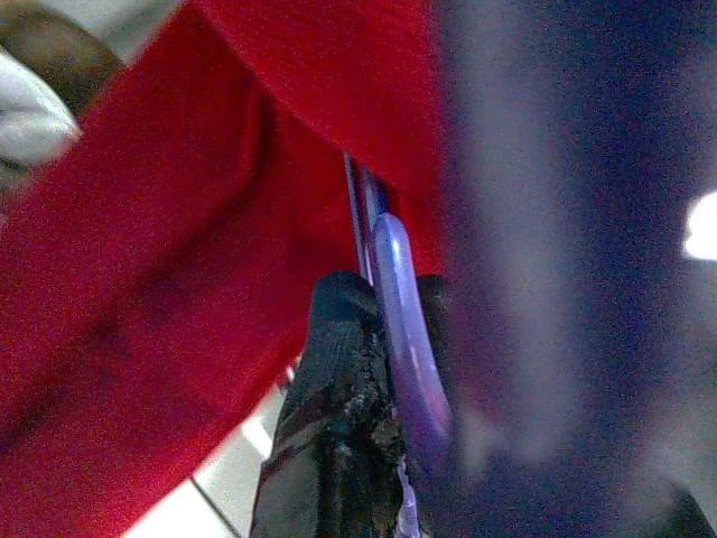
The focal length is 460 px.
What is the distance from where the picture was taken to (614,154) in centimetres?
6.4

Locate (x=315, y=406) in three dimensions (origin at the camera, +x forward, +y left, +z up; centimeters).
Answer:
(6.4, 0.6, -2.0)

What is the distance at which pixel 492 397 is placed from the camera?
0.08 metres

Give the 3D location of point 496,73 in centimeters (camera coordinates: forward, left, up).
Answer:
(6.8, -2.1, 2.9)

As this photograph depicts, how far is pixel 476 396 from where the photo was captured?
0.259 ft

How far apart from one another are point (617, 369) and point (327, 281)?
0.05m

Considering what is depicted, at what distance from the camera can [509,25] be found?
2.55 inches

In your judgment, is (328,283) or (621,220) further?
(328,283)

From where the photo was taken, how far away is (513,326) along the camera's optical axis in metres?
0.08

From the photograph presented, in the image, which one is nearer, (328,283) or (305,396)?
(305,396)

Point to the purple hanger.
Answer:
(406,346)

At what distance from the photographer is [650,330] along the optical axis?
7.0 centimetres

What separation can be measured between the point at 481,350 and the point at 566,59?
0.05 meters

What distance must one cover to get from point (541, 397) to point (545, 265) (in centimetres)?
2.2

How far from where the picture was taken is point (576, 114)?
0.07 m

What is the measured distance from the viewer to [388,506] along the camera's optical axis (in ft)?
0.22
